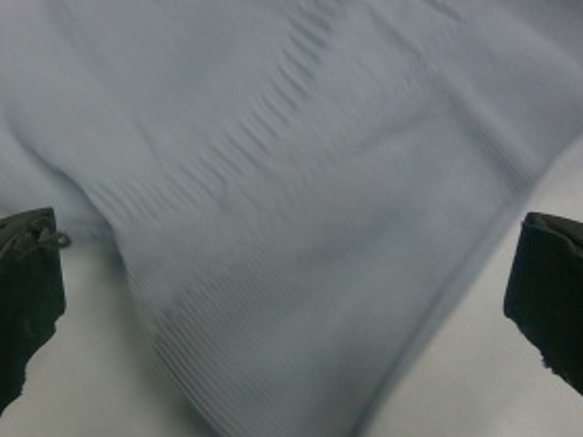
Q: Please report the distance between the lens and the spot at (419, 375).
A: 14.1 centimeters.
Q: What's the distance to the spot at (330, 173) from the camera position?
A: 14.1 centimeters.
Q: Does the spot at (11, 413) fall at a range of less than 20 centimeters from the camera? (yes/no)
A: Yes.
